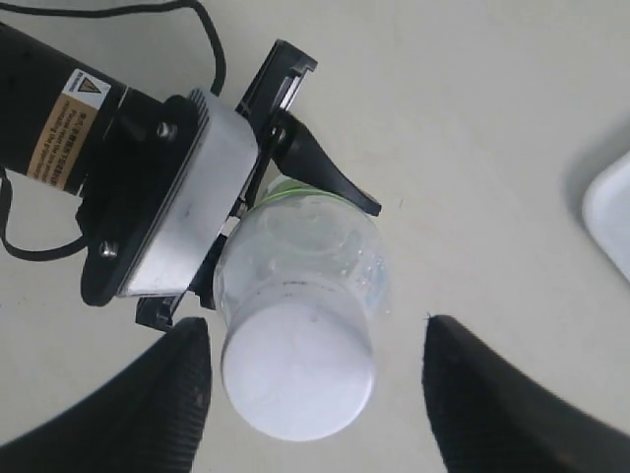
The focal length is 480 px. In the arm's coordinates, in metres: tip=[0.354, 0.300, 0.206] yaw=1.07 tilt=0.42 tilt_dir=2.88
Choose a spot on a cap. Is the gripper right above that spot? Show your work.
Cap: pixel (297, 378)
Going straight down, the gripper lands at: (319, 354)
Offset right in the image ~ -0.005 m
Offset up in the image ~ -0.005 m
Image right, in the arm's axes = (cos(yaw), sin(yaw)) = (cos(1.07), sin(1.07)) = (0.480, 0.877)
Image up, in the arm's axes = (-sin(yaw), cos(yaw)) = (-0.877, 0.480)
Move = offset right * image right + offset up * image up = -0.005 * (0.480, 0.877) + (-0.005) * (-0.877, 0.480) = (0.002, -0.007) m
Target = tip + move = (0.354, 0.300) + (0.002, -0.007) = (0.356, 0.293) m
Length of the move = sqrt(0.002**2 + (-0.007)**2) = 0.007 m
Lined up (within 0.02 m)? 0.007 < 0.02, so yes
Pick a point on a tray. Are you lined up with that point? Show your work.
Tray: pixel (611, 213)
Going straight down, the gripper lands at: (319, 354)
Offset right in the image ~ 0.187 m
Offset up in the image ~ 0.054 m
Image right, in the arm's axes = (cos(yaw), sin(yaw)) = (cos(1.07), sin(1.07)) = (0.480, 0.877)
Image up, in the arm's axes = (-sin(yaw), cos(yaw)) = (-0.877, 0.480)
Move = offset right * image right + offset up * image up = 0.187 * (0.480, 0.877) + 0.054 * (-0.877, 0.480) = (0.042, 0.190) m
Target = tip + move = (0.354, 0.300) + (0.042, 0.190) = (0.396, 0.490) m
Length of the move = sqrt(0.042**2 + 0.190**2) = 0.195 m
Lined up (within 0.02 m)? 0.195 >= 0.02, so no
